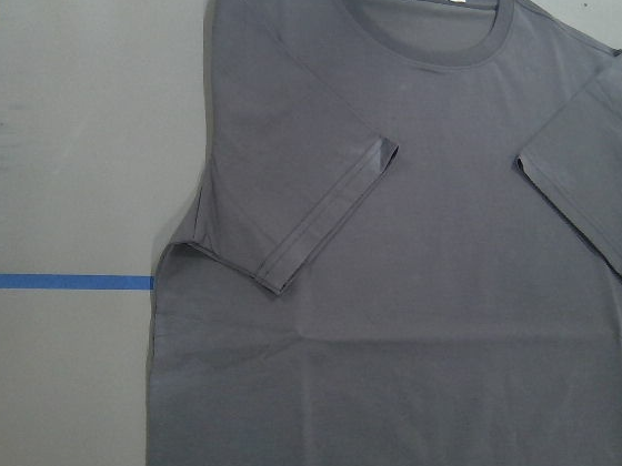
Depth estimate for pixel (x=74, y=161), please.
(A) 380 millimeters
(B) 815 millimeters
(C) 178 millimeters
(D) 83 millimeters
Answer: (A) 380 millimeters
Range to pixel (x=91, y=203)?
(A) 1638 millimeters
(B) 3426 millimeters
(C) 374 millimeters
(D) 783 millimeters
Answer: (C) 374 millimeters
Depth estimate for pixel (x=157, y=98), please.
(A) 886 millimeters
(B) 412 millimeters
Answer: (B) 412 millimeters
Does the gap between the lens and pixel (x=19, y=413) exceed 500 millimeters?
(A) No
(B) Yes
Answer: (A) No
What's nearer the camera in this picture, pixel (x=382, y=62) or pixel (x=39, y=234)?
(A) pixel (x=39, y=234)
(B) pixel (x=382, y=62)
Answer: (A) pixel (x=39, y=234)
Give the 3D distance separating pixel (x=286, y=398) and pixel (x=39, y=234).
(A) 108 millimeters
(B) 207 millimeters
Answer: (B) 207 millimeters
